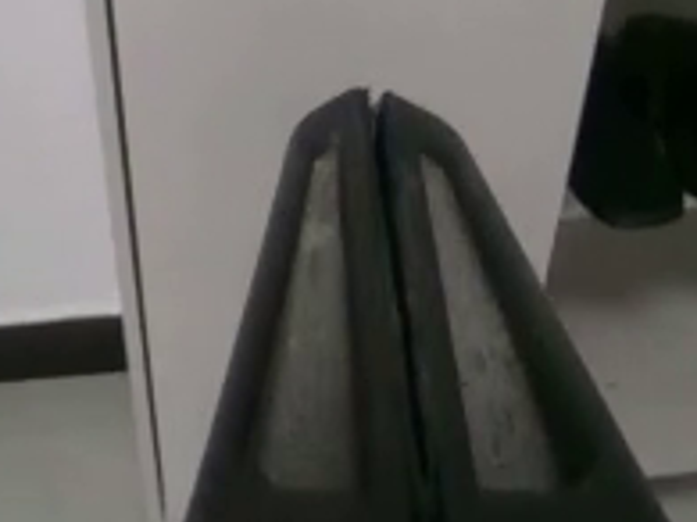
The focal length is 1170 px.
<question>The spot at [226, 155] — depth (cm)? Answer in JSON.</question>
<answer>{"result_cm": 62.4}</answer>
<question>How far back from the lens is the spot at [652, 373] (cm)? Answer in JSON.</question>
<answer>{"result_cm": 101.3}</answer>
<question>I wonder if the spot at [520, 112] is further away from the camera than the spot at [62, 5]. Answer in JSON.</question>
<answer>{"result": false}</answer>
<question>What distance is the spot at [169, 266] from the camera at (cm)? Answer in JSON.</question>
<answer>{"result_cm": 67.1}</answer>
